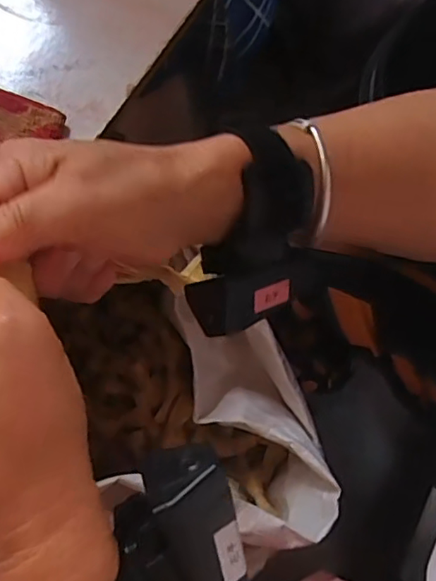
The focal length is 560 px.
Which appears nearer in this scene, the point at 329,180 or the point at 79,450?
the point at 79,450

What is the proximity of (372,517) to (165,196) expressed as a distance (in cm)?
61.1

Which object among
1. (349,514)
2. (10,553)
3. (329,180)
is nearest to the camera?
(10,553)

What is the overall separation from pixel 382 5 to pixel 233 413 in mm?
513

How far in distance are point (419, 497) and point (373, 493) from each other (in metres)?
0.05

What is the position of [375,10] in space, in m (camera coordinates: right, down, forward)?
(0.183, -0.332, 0.680)

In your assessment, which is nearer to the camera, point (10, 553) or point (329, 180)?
point (10, 553)

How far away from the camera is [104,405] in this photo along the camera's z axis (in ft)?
1.72

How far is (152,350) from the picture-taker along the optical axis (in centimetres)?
53.5

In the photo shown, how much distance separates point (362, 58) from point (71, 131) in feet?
1.57

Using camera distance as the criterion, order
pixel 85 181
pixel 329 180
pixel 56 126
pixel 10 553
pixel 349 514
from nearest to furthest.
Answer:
pixel 10 553 → pixel 85 181 → pixel 329 180 → pixel 56 126 → pixel 349 514

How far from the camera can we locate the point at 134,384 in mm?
527

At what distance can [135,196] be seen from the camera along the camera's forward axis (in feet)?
0.70

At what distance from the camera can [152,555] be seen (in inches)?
7.96

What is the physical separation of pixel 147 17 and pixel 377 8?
1.291 feet

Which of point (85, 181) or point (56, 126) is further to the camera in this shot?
point (56, 126)

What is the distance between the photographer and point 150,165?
8.80 inches

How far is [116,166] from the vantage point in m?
0.21

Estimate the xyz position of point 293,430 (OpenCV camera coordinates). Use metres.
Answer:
(0.060, 0.117, 0.484)

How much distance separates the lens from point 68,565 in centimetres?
17.1

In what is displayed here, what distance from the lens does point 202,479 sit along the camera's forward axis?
0.665ft

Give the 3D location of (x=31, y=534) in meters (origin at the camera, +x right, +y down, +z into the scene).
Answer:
(-0.058, 0.076, 0.170)

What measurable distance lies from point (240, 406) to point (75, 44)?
32.1cm
